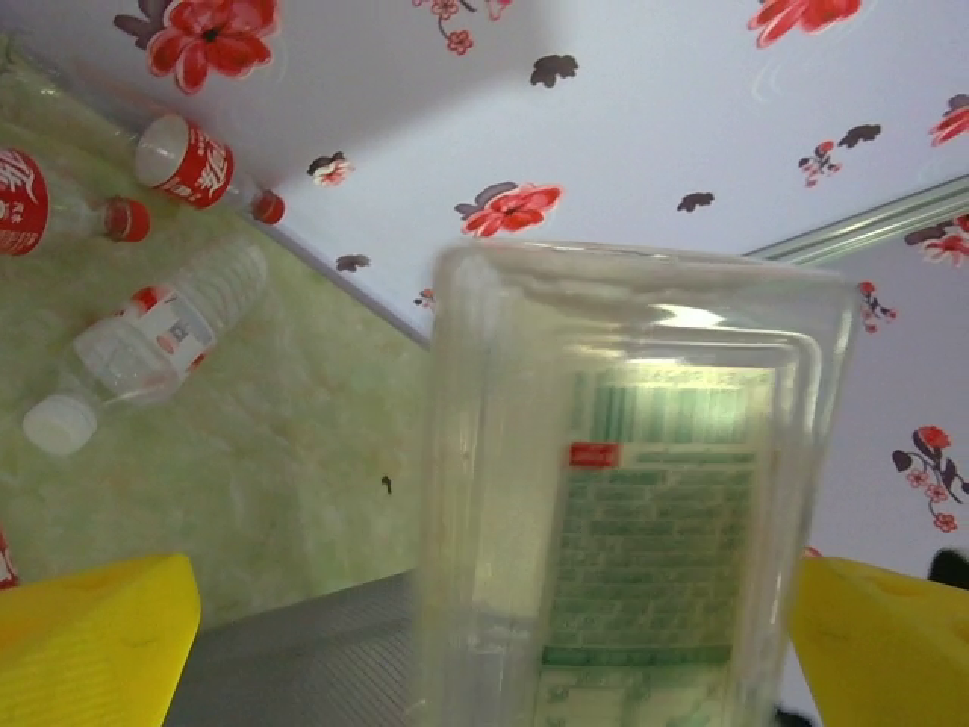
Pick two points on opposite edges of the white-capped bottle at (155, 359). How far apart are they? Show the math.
Real size ~ 6.1 cm
Endpoints: (118, 309), (177, 389)
Size in pixels = sqrt((177 - 118)**2 + (389 - 309)**2) = 99 px
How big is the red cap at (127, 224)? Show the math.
Real size ~ 2.9 cm
Endpoints: (127, 199), (127, 241)
Size in pixels = 241 - 199 = 42 px
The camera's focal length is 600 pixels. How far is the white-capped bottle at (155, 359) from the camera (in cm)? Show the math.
Depth = focal length * real size / size in pixels = 600 * 6.1 / 99 = 37.0 cm
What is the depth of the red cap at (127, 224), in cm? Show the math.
Depth = focal length * real size / size in pixels = 600 * 2.9 / 42 = 41.4 cm
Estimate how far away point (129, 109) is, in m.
0.476
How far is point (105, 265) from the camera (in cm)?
43.0
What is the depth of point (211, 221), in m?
0.545
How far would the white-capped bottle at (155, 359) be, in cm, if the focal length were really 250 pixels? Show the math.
Depth = focal length * real size / size in pixels = 250 * 6.1 / 99 = 15.4 cm
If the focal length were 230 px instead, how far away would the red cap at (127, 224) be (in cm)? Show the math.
Depth = focal length * real size / size in pixels = 230 * 2.9 / 42 = 15.9 cm
